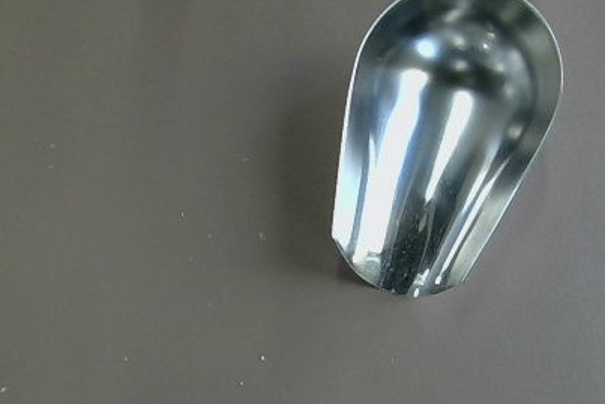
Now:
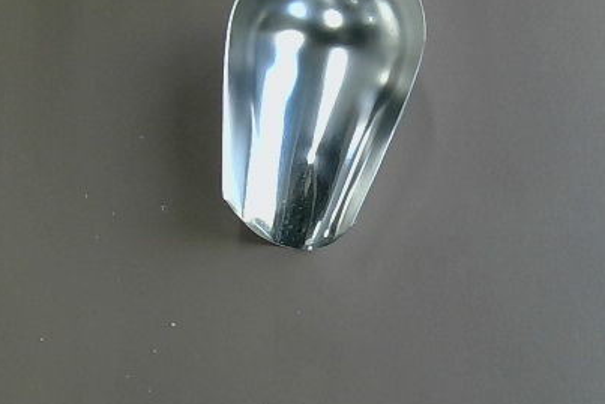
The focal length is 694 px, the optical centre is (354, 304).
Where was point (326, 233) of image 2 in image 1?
[437, 280]
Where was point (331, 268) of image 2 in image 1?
[431, 317]
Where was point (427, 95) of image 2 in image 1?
[547, 149]
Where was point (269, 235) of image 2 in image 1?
[373, 276]
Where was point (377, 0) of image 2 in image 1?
[510, 48]
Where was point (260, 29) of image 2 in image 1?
[386, 64]
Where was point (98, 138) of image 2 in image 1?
[200, 155]
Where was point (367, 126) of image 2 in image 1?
[488, 176]
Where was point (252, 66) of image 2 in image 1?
[373, 101]
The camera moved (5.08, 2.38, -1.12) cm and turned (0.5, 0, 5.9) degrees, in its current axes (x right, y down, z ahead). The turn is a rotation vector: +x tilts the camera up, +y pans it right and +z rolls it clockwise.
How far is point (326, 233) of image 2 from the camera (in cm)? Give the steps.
Same point in image 1: (437, 280)
Lens distortion: small
Without the rotation = (437, 280) rotated by (-0.5, 0, -5.9) degrees = (434, 278)
Parallax in x = 434 - 326 = 108 px
Pixels from centre = 434 - 354 = 80 px
Depth = (focal length * move right - pixels from centre * move ahead) / parallax = (694 * 5.08 - 80 * (-1.12)) / 108 = (3525.52 - (-89.6)) / 108 = 3615.12 / 108 = 33.5 cm
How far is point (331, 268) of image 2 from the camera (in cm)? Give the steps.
Same point in image 1: (431, 317)
Lens distortion: small
Without the rotation = (431, 317) rotated by (-0.5, 0, -5.9) degrees = (432, 315)
Parallax in x = 432 - 331 = 101 px
Pixels from centre = 432 - 354 = 78 px
Depth = (focal length * move right - pixels from centre * move ahead) / parallax = (694 * 5.08 - 78 * (-1.12)) / 101 = (3525.52 - (-87.36)) / 101 = 3612.88 / 101 = 35.8 cm
